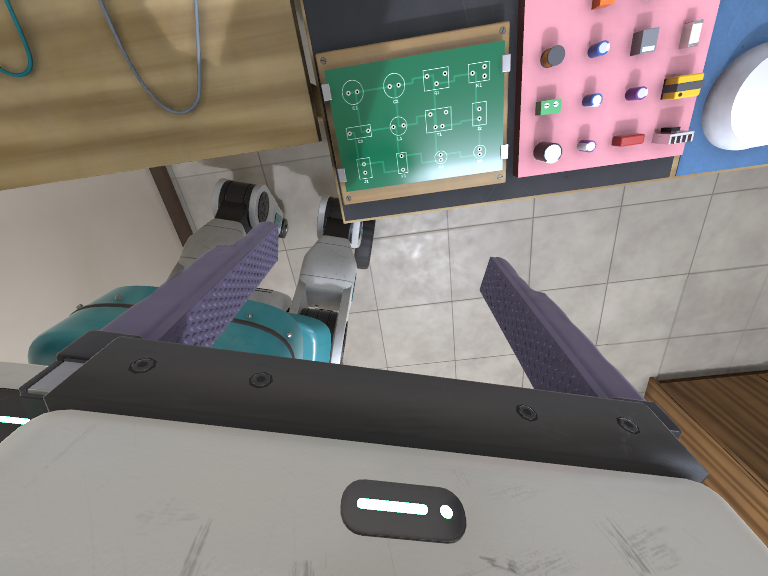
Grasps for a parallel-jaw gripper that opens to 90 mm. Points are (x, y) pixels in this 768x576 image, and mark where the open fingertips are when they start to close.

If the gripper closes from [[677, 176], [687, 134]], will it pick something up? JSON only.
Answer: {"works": false, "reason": "finger_hits_object"}

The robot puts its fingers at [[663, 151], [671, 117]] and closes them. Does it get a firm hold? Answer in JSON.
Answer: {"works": true}

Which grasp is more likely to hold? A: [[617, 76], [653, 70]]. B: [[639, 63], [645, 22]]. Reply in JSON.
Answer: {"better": "B", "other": "misses"}

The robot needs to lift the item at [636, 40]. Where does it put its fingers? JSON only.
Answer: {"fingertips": [[621, 46], [659, 41]]}

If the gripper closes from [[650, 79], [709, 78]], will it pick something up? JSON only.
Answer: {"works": true}

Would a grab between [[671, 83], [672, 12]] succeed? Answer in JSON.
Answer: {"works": false, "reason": "finger_hits_object"}

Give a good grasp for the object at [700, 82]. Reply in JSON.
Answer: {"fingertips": [[672, 109], [682, 64]]}

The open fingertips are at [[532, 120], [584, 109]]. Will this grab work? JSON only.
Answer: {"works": false, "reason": "blocked"}

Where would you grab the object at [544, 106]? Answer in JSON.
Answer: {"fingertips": [[544, 124], [546, 89]]}

